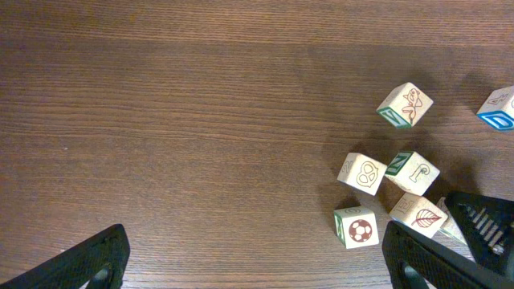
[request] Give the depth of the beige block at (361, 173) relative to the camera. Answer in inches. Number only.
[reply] 9.4
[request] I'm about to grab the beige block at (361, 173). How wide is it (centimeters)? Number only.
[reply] 3.8
